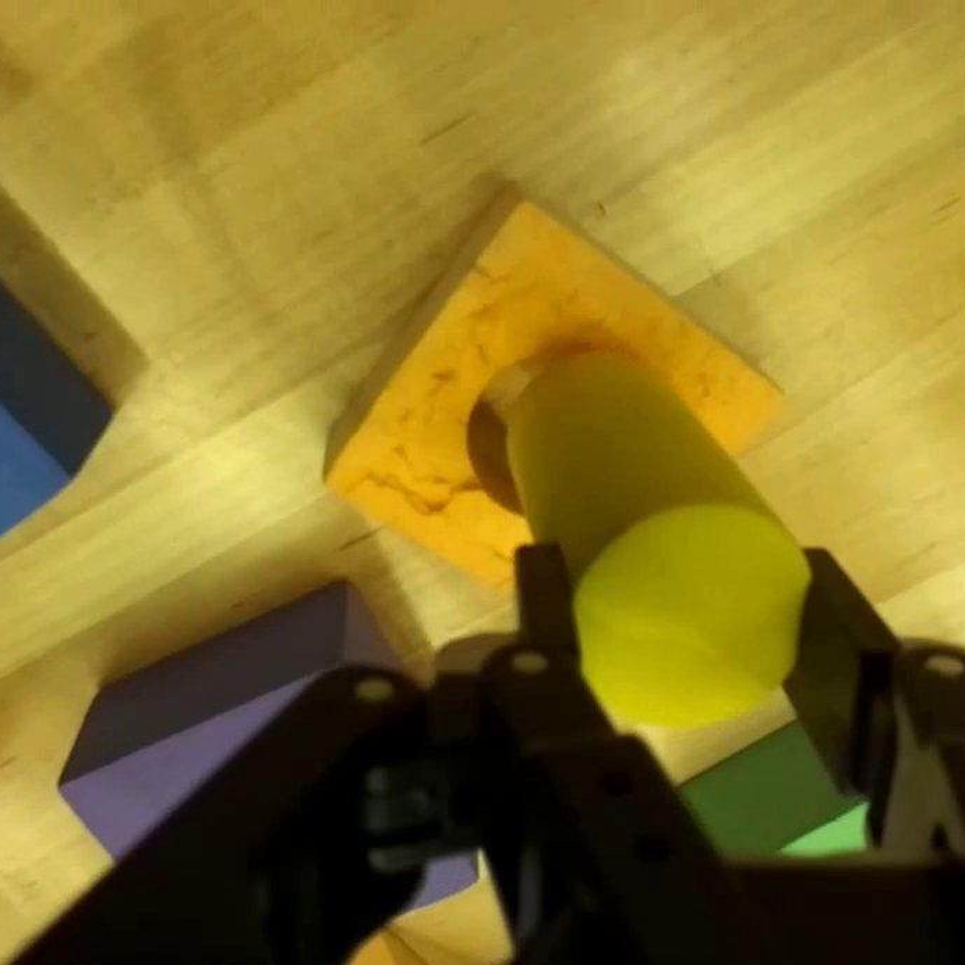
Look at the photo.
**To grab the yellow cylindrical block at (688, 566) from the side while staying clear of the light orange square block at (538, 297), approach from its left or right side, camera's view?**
right

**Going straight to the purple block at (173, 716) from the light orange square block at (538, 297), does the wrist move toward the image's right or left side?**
left

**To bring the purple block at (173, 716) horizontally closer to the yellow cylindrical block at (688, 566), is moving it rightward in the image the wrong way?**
no

